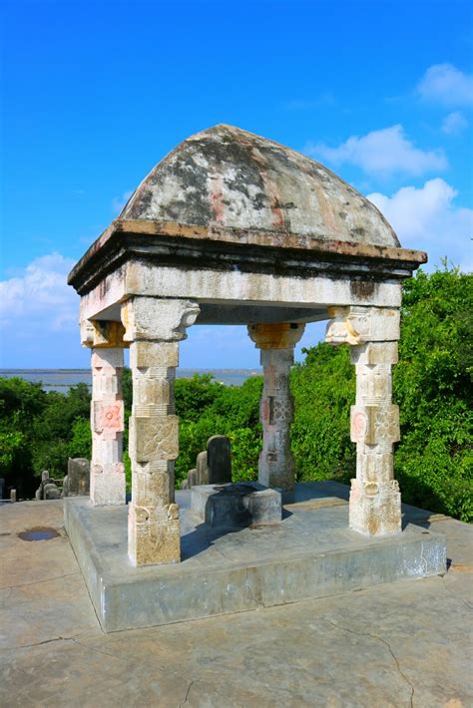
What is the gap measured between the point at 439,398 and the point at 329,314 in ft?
22.2

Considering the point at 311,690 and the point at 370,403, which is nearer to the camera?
the point at 311,690

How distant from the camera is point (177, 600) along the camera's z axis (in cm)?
516

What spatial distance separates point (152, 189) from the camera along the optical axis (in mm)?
5688

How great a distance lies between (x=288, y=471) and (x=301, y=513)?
1549 mm

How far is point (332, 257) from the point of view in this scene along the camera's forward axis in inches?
244

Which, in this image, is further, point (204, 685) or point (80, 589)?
point (80, 589)

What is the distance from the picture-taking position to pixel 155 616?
5.08 metres

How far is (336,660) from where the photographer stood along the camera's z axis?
4.52 m

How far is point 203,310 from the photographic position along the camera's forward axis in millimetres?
8875

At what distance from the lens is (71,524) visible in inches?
293

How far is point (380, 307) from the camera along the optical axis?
6586mm

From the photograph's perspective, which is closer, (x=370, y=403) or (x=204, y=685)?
(x=204, y=685)

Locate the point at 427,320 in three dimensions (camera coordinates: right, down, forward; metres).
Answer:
(4.44, -0.78, 13.81)

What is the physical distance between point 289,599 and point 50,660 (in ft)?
7.21

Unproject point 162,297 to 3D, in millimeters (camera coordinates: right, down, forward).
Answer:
(-695, -527, 5562)

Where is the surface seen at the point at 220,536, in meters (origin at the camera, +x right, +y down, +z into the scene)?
(-0.18, 1.98, 6.43)

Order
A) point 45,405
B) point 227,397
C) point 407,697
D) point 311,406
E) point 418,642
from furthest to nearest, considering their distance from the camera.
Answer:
point 45,405
point 227,397
point 311,406
point 418,642
point 407,697

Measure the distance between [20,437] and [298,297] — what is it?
20612 mm

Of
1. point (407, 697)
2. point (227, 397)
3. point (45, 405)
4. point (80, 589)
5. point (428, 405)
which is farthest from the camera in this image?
point (45, 405)

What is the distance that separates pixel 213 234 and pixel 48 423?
73.0 ft

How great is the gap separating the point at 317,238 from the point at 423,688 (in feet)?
13.2

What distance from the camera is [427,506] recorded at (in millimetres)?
10734
